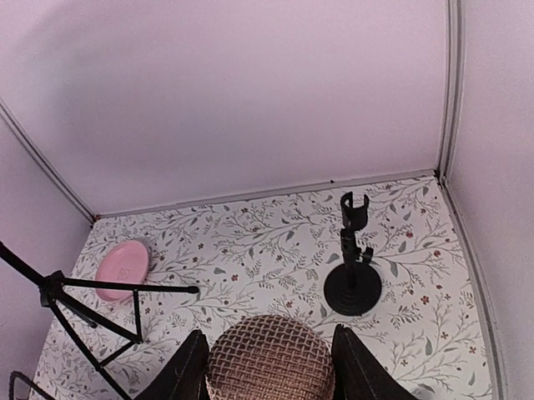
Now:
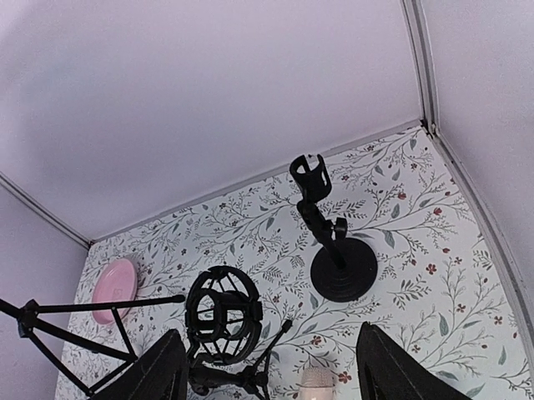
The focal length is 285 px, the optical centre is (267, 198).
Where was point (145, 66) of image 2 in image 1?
[208, 68]
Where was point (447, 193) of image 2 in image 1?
[447, 240]
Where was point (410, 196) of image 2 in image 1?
[416, 236]
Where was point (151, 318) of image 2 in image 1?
[159, 303]
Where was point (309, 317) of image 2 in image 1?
[317, 325]
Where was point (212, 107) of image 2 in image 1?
[260, 120]
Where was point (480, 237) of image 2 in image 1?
[468, 281]
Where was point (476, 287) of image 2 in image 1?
[459, 320]
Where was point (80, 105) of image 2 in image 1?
[130, 87]
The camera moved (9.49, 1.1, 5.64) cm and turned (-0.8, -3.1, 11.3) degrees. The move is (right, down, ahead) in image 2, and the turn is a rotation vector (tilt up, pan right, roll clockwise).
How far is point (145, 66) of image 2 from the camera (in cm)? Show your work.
In image 1: (208, 68)
Lens distortion: too large to triangulate
Depth ~ 47.6 cm
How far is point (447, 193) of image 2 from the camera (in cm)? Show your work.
In image 1: (447, 240)
Lens distortion: too large to triangulate
Depth ~ 43.3 cm
